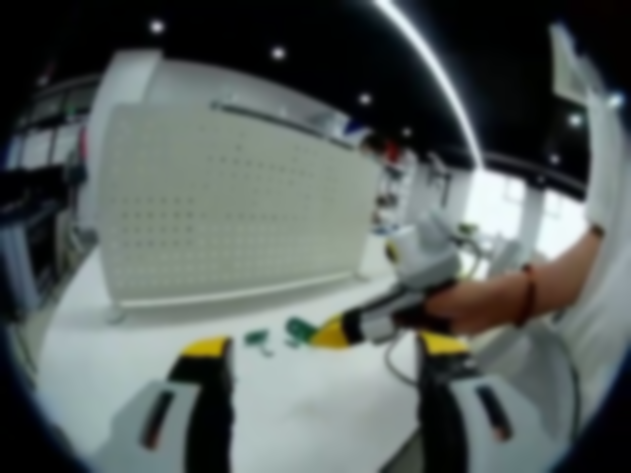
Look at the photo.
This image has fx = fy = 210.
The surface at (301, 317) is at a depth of 16 inches.
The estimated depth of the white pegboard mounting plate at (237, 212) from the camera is 15 inches.
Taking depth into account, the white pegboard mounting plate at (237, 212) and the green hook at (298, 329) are 10 inches apart.
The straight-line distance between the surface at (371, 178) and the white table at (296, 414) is 24 inches.
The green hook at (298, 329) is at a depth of 9 inches.
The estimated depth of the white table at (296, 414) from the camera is 7 inches.
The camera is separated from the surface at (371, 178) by 24 inches.
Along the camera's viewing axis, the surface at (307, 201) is 19 inches out.
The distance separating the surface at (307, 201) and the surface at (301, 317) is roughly 10 inches.
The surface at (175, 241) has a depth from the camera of 12 inches.
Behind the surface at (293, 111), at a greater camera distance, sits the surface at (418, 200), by 86 inches.
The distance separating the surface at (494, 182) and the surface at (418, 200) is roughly 93 inches.
